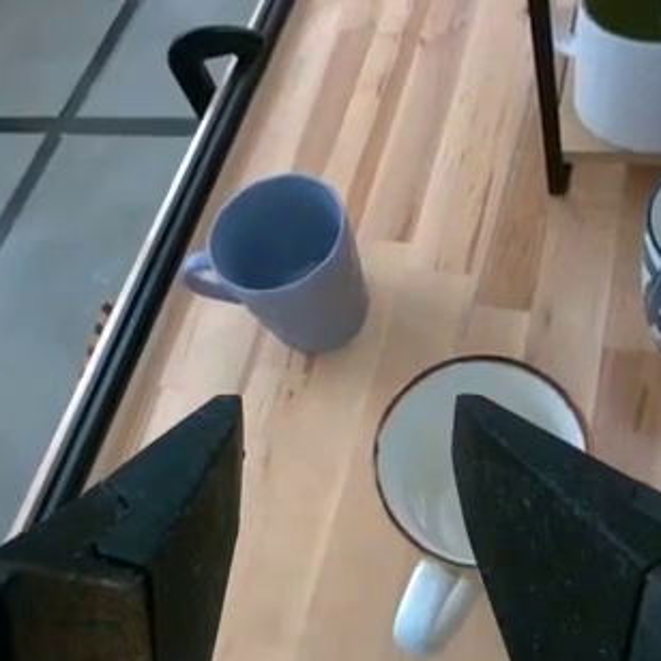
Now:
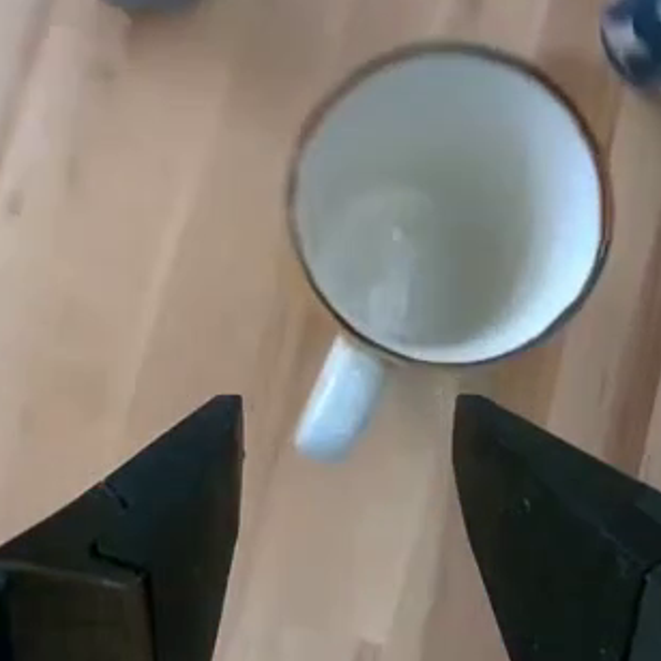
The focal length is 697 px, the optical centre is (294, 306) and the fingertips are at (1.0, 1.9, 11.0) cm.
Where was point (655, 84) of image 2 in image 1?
out of view
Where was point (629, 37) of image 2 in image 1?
[660, 335]
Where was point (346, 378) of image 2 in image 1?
[424, 584]
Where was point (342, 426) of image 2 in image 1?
[423, 618]
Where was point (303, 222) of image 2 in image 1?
[383, 474]
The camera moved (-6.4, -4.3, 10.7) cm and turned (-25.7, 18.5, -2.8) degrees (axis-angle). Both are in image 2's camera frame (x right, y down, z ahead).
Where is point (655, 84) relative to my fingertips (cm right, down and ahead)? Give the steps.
Same point in image 1: out of view, so can't triangulate
Estimated depth ≈ 29.9 cm
Right of the camera ≈ 15.7 cm
Down from the camera ≈ -9.6 cm
From the fingertips = (right, down, depth) − fingertips = (15.7, -9.6, 29.9) − (1.0, 1.9, 11.0) = (14.7, -11.5, 18.9) cm
If I closed now, would that point be between the fingertips? no
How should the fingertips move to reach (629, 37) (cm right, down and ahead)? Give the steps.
Same point in image 1: (660, 335)
Lens distortion: small
Corrected for the turn = (660, 335) rotated by (25.7, -18.5, 2.8) degrees = (427, 31)
Shift in x = 427 − 629 = -202 px
Pixels from centre = 427 − 294 = 133 px
Depth = (focal length × move right − pixels from centre × move ahead) / shift = (697 × (-6.4) − 133 × 10.7) / (-202) = (-4460.8 − 1423.1) / (-202) = -5883.9 / (-202) = 29.1 cm
Right of the camera ≈ 14.2 cm
Down from the camera ≈ -11.4 cm
From the fingertips = (right, down, depth) − fingertips = (14.2, -11.4, 29.1) − (1.0, 1.9, 11.0) = (13.2, -13.3, 18.1) cm
If I closed now, would that point be between the fingertips? no
